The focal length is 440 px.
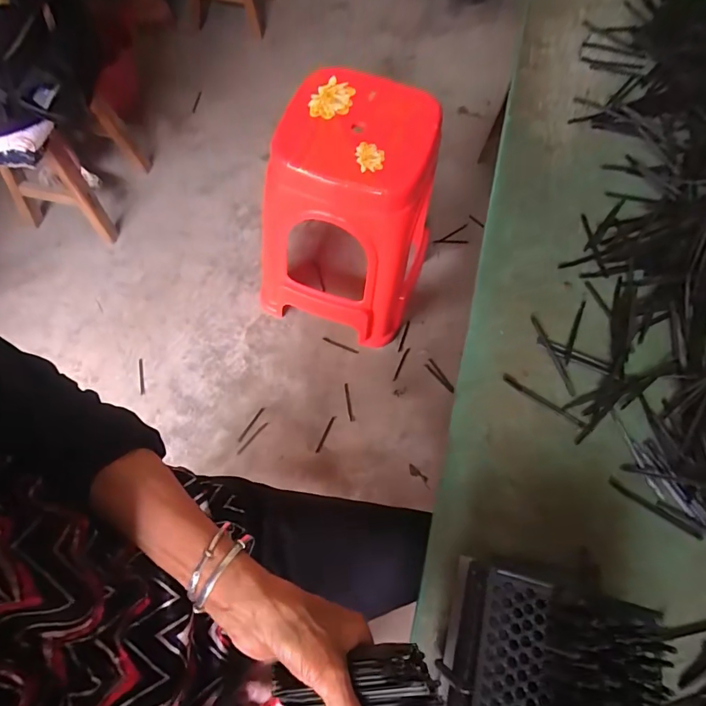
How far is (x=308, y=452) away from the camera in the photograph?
1.058m

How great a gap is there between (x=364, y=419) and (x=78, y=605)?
0.887 m

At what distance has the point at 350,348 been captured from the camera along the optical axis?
118.6 cm

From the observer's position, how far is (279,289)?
1.099 meters

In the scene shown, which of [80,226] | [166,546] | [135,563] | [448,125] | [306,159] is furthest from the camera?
[448,125]

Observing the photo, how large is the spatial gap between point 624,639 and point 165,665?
0.347 metres

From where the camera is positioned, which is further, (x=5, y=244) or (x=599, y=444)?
(x=5, y=244)

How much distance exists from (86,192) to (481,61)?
1.205 metres

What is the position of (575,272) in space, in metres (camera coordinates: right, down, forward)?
(0.281, -0.098, 0.595)

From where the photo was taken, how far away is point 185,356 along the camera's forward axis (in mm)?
1146

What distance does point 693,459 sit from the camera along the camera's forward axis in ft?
1.614

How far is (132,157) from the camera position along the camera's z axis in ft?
4.508

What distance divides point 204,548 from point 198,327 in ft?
3.213

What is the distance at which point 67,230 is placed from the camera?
51.35 inches

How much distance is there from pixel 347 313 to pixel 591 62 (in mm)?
638

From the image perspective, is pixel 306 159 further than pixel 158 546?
Yes

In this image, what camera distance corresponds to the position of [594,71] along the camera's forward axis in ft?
2.442

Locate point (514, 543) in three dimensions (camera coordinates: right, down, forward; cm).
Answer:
(16.3, 19.9, 44.6)

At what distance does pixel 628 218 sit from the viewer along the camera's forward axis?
0.637 meters

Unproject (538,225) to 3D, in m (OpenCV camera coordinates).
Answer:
(0.242, -0.165, 0.619)

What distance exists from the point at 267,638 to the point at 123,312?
114.9 centimetres

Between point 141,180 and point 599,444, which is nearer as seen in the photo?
point 599,444

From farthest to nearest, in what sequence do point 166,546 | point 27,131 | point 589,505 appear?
point 27,131
point 589,505
point 166,546
